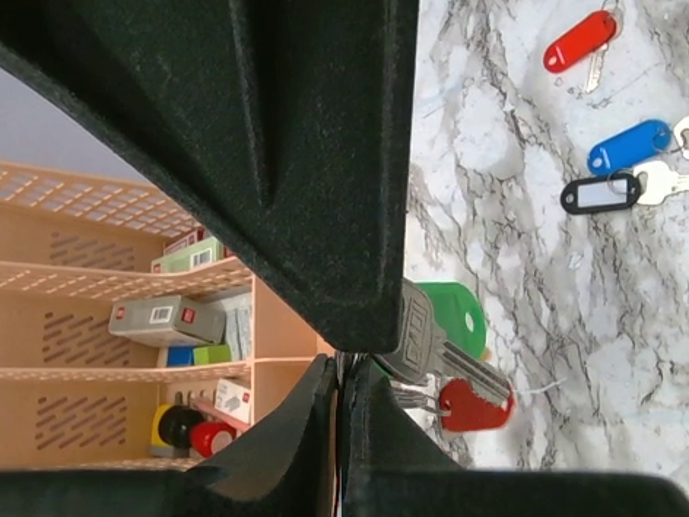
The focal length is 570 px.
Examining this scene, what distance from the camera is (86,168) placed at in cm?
63.3

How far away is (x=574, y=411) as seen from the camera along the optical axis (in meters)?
0.33

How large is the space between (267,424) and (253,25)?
0.203 feet

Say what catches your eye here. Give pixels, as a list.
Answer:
- green key (454, 317)

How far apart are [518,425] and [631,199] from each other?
15.3 cm

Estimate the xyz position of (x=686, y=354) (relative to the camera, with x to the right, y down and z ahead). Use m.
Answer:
(0.184, 0.051, 0.293)

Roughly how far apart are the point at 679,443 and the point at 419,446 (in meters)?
0.27

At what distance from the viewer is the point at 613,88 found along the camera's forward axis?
13.75 inches

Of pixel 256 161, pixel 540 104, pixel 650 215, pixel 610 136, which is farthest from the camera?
pixel 540 104

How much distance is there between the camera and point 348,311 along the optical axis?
0.340 feet

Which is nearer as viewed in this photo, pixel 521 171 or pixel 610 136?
pixel 610 136

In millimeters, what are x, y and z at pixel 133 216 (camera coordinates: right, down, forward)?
(-211, -41, 589)

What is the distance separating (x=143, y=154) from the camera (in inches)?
3.63

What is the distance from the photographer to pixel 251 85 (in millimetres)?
87

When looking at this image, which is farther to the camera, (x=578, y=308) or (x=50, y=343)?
(x=50, y=343)

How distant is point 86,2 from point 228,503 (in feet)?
0.25

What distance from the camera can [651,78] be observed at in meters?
0.34

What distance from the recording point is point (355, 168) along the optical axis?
0.09 meters
